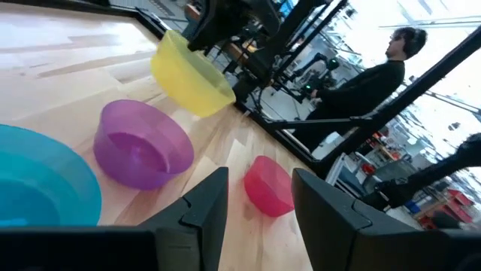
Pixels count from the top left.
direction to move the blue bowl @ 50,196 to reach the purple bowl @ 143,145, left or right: right
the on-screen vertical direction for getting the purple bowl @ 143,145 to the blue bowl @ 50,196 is down
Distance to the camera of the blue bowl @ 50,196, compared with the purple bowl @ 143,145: closer.
